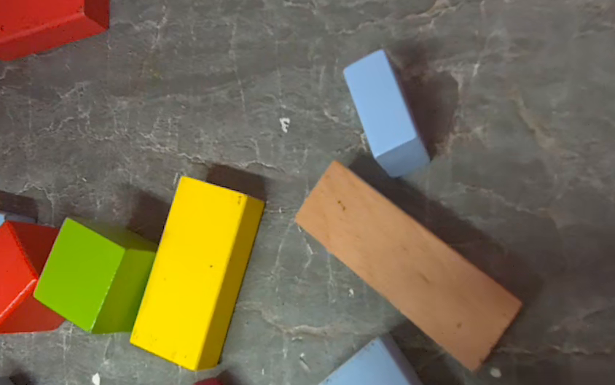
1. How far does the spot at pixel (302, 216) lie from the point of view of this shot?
16.8 cm
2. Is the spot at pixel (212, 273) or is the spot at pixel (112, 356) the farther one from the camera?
the spot at pixel (112, 356)
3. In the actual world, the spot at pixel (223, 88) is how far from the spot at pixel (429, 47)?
8.5 cm
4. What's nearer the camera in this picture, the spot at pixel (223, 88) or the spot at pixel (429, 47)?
the spot at pixel (429, 47)
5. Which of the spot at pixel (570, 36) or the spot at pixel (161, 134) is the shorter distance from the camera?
the spot at pixel (570, 36)
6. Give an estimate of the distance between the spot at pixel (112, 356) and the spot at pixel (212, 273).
6.3 cm
